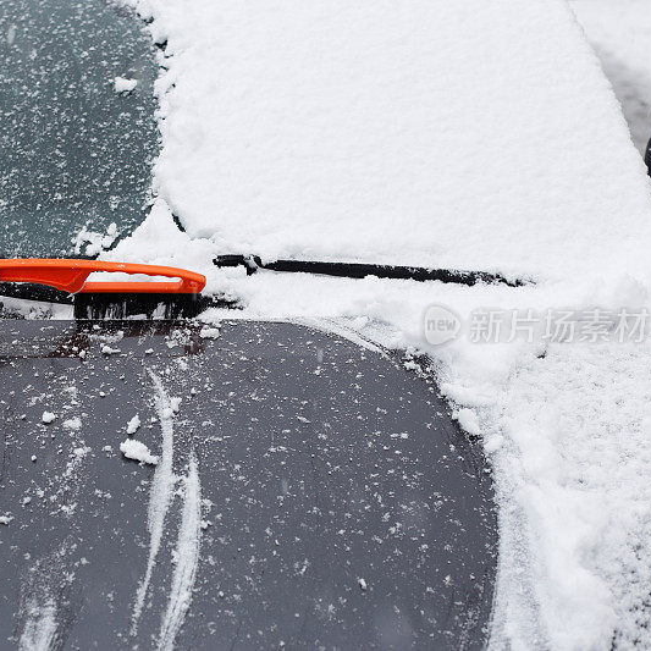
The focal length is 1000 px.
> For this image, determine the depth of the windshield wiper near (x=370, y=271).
Around 147 centimetres
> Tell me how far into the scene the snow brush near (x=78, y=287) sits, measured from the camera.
Around 144 centimetres
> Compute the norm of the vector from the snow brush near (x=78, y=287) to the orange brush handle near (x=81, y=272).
Around 3 centimetres
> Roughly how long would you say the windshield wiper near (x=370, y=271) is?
Around 47 centimetres
